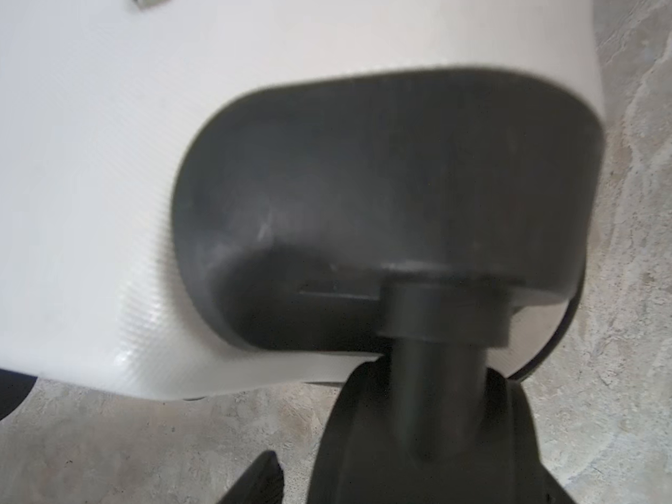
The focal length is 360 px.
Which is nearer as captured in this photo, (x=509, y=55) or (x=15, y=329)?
(x=509, y=55)

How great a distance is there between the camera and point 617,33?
226 mm

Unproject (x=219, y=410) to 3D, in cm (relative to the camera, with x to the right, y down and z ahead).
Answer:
(-9.9, 13.1, 33.1)

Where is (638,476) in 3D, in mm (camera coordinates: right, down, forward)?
(177, 123, 182)

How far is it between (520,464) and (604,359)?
19.3 cm

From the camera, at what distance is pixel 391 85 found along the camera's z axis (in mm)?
63

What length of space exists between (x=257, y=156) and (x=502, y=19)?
5.0 centimetres

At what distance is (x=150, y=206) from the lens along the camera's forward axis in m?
0.09

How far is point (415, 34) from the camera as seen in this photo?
63mm

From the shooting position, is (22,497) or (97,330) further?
(22,497)

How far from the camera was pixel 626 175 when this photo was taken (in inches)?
8.24

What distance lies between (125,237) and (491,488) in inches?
3.50

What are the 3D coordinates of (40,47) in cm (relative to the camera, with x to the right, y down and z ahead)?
(-8.3, -5.5, 12.0)

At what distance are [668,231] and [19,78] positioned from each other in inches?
12.08

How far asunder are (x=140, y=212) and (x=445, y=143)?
2.61 inches

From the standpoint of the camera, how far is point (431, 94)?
6.0cm

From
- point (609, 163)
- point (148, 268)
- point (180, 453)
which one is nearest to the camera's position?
point (148, 268)

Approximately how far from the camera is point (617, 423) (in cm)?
19.1

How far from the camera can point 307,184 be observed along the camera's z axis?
6.8 cm

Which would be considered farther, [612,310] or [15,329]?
[612,310]

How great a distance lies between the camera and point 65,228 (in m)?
0.10

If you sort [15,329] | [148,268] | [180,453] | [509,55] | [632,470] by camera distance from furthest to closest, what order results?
[180,453]
[632,470]
[15,329]
[148,268]
[509,55]

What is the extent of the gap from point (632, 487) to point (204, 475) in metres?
0.32
